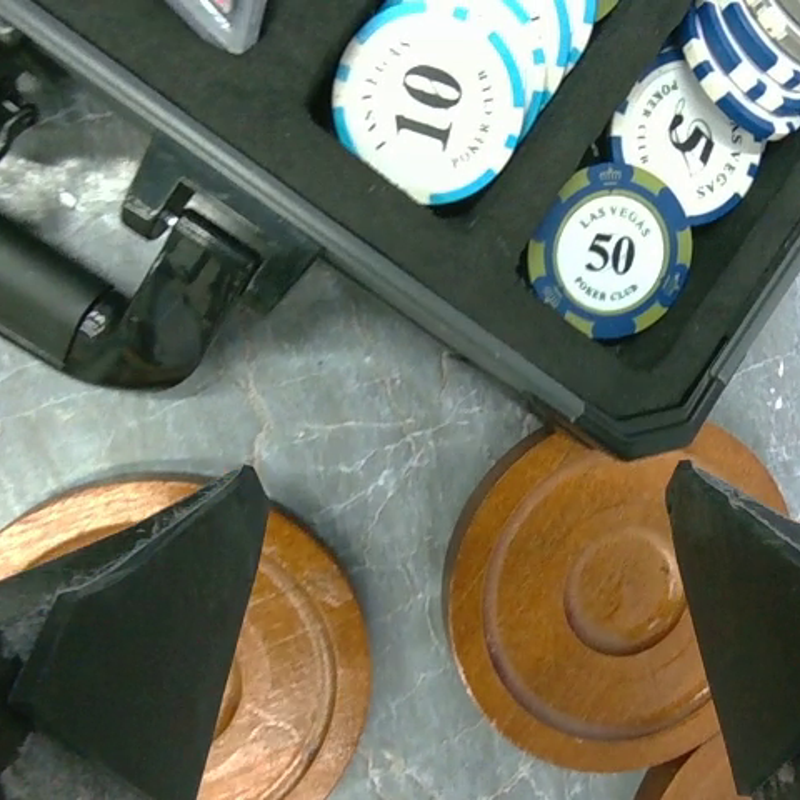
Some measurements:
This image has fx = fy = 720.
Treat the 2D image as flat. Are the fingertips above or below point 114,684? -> The fingertips appear above point 114,684 in the 2D image.
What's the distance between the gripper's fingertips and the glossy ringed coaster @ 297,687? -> Something like 8.5 cm.
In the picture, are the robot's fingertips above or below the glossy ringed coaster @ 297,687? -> In the picture, the robot's fingertips are above the glossy ringed coaster @ 297,687.
